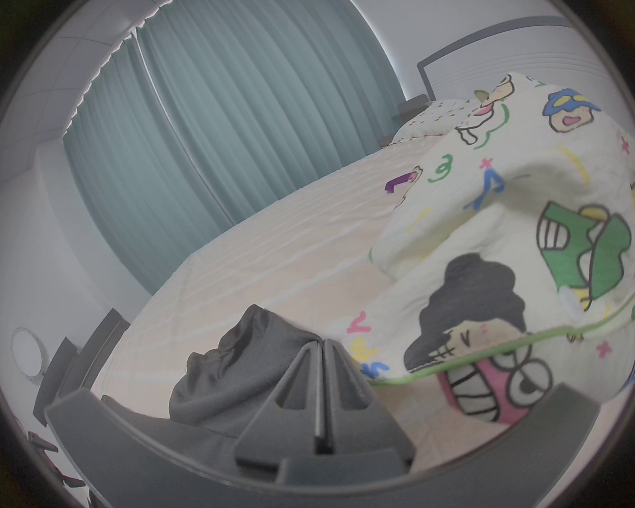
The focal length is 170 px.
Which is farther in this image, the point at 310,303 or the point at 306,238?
the point at 306,238

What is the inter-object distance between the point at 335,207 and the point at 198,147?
4.405 feet

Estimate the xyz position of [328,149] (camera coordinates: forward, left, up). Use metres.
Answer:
(1.158, -0.085, 0.772)

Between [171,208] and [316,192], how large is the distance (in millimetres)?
1420

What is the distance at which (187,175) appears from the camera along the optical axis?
110.2 centimetres

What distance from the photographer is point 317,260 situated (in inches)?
9.39

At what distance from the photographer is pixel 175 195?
116.1cm

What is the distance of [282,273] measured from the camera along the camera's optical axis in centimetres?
25.2

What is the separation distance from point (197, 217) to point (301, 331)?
62.39 inches

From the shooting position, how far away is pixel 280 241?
0.366 meters

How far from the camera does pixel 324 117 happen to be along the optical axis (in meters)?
1.039

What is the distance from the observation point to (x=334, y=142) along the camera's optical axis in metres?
1.138

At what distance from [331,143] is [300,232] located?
3.638ft

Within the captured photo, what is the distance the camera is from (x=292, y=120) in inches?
40.45

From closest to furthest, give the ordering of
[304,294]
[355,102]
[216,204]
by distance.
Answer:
[304,294], [355,102], [216,204]

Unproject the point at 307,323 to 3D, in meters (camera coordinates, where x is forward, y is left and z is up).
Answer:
(0.155, 0.009, -0.065)

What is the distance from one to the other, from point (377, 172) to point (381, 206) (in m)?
0.259

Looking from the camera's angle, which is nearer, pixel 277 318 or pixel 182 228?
pixel 277 318

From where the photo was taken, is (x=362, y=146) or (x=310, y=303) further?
(x=362, y=146)

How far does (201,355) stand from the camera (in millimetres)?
154

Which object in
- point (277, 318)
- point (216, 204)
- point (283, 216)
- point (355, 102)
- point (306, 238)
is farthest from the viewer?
point (216, 204)

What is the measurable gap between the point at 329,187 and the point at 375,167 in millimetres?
179

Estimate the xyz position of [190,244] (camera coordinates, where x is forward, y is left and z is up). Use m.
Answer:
(1.392, 1.199, 0.089)
